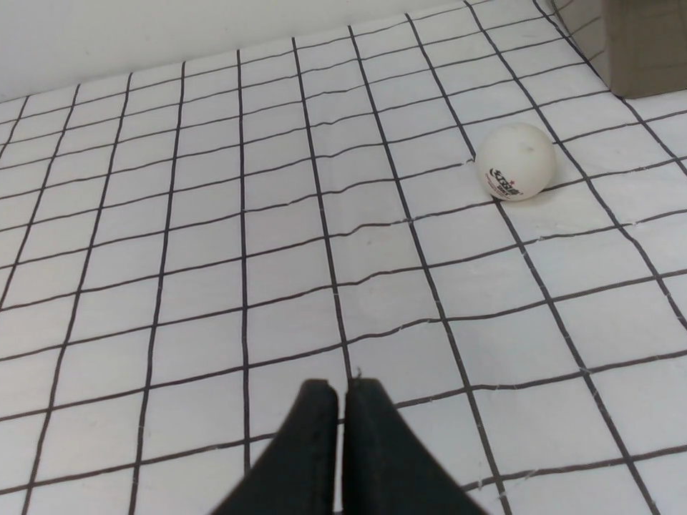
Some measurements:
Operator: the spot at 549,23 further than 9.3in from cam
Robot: yes
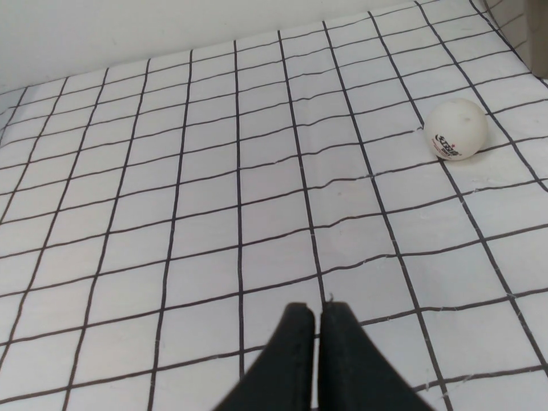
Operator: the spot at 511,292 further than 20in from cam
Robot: no
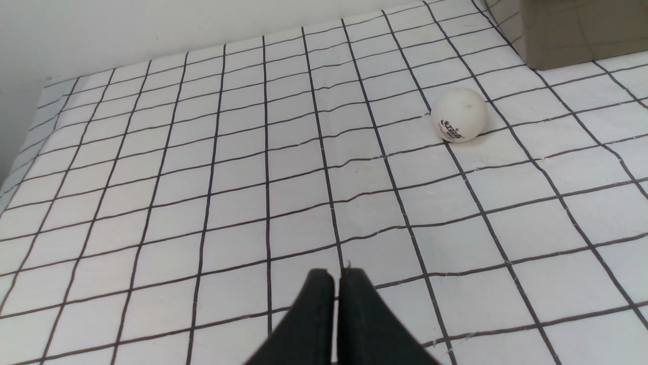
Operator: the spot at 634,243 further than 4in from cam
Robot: yes
